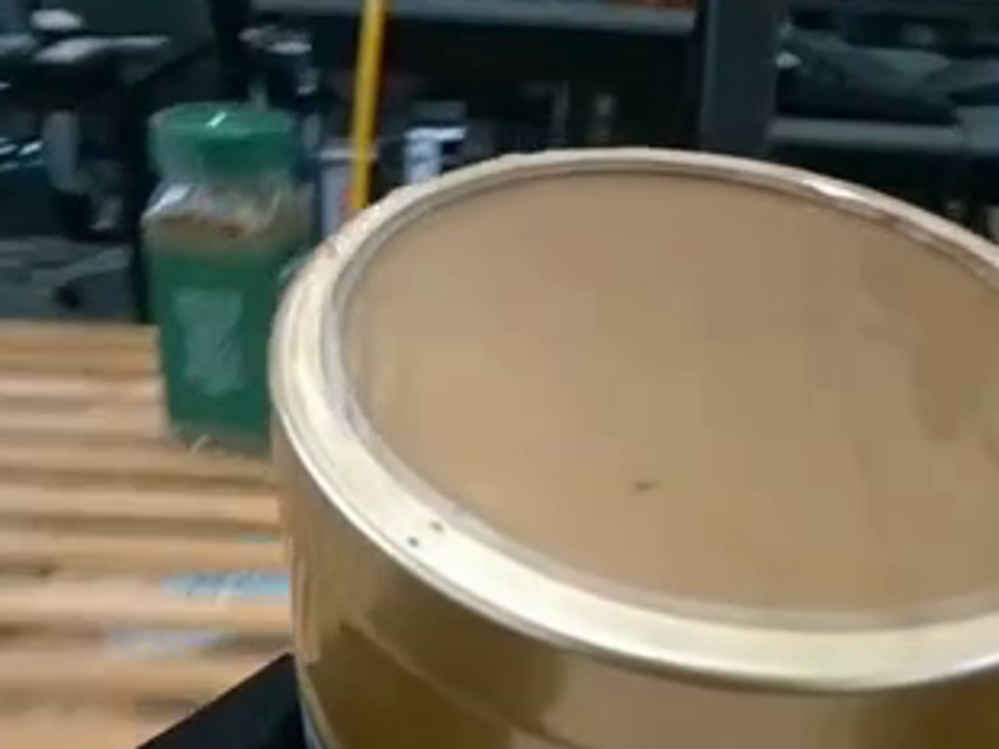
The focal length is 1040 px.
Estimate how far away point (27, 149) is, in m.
2.99
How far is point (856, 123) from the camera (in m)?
0.92
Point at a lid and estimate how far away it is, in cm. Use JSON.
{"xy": [705, 409], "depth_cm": 10.5}
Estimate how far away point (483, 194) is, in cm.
9.0
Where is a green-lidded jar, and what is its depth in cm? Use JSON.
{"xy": [226, 213], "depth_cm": 31.9}
